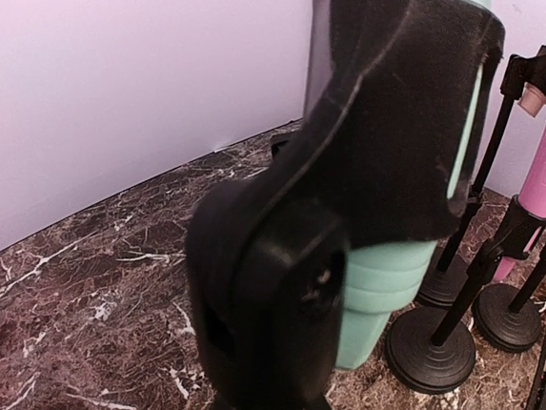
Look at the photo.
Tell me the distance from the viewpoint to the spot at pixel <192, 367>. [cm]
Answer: 30.7cm
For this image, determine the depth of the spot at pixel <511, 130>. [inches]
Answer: 23.2in
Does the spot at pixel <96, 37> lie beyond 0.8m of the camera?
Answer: Nope
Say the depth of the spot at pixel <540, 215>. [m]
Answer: 0.207m
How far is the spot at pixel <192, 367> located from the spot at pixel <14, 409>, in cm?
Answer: 21.9cm
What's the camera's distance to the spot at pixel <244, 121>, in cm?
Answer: 78.1cm
